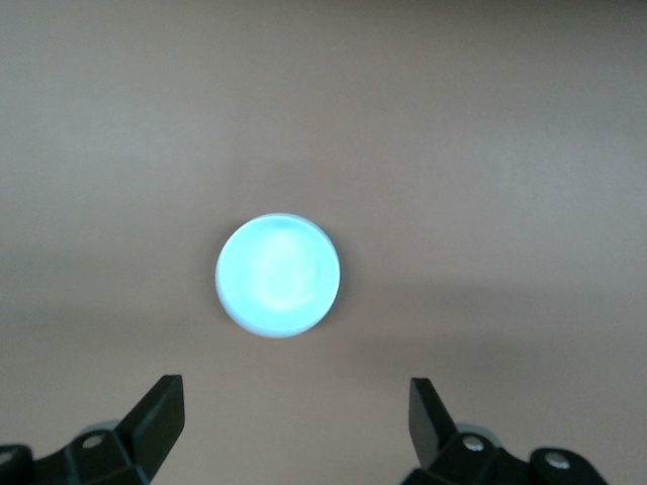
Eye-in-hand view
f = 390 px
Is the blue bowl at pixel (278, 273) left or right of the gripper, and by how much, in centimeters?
Roughly 3.7 cm left.
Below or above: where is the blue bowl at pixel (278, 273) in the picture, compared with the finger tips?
In the picture, the blue bowl at pixel (278, 273) is above the finger tips.
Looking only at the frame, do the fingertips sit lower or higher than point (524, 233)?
The fingertips are lower in the frame.
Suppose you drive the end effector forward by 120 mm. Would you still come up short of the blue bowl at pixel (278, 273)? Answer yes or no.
Yes
